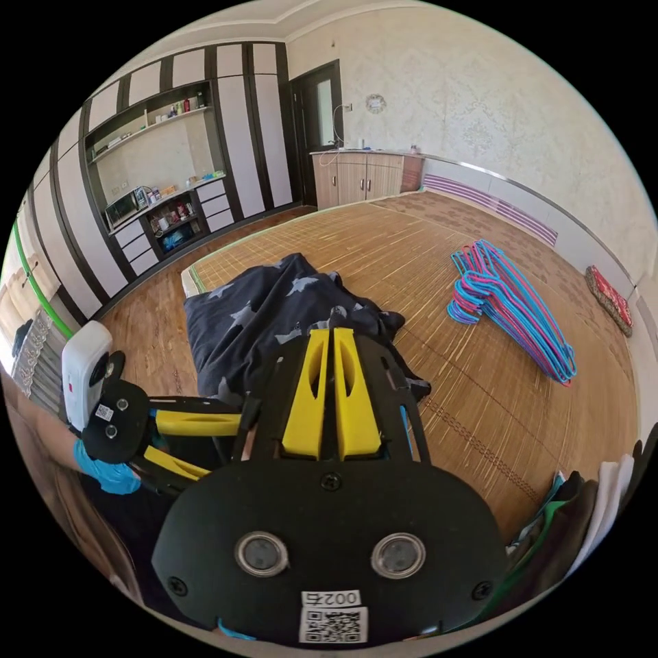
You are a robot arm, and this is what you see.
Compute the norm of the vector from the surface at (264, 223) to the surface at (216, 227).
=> 67.8 cm or so.
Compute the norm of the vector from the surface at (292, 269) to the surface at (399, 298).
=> 27.3 cm or so.
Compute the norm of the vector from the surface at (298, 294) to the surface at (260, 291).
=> 9.3 cm or so.
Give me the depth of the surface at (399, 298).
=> I'd say 41.2 cm.
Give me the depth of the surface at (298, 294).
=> About 39.2 cm from the camera.
